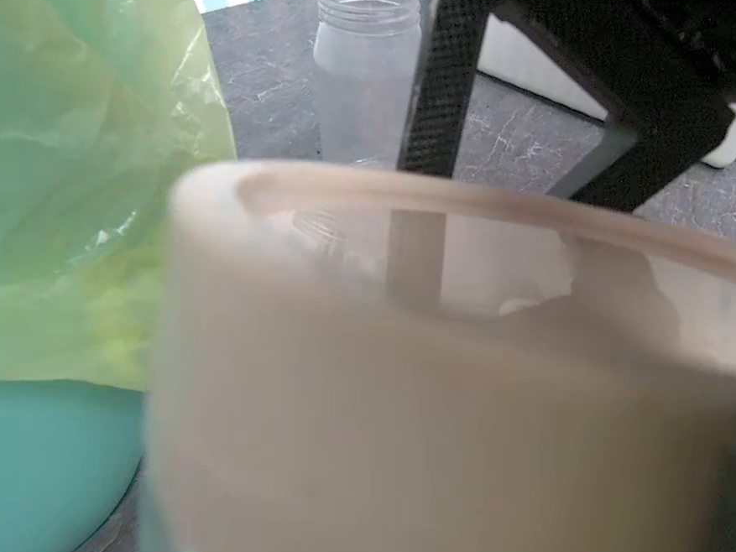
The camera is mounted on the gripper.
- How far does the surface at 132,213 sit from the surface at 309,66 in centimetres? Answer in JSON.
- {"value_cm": 43.0}
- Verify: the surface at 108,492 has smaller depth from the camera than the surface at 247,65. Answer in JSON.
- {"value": true}
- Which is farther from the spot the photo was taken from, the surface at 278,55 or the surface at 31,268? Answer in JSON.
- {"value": "surface at 278,55"}
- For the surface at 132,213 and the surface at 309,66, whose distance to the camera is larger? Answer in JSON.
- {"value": "surface at 309,66"}
